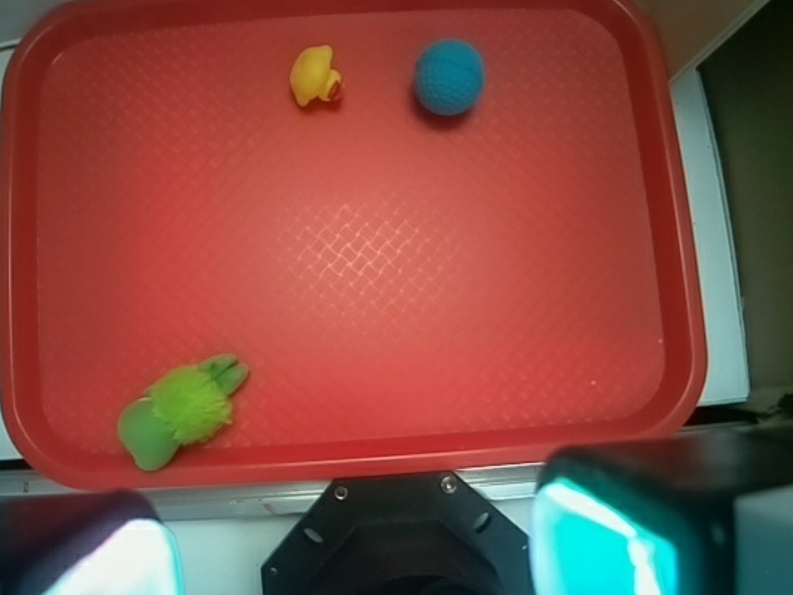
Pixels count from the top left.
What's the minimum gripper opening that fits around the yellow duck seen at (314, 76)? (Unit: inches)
About 1.1 inches across.
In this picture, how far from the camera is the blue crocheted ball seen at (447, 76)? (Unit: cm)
The depth is 26.6 centimeters.
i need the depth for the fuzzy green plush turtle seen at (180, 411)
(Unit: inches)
Close to 10.1 inches.
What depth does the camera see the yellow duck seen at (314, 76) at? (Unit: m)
Looks like 0.278 meters.
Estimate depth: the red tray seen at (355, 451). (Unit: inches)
Roughly 10.5 inches from the viewpoint.
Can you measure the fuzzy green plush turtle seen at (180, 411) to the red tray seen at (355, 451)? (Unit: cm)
9.6 centimeters
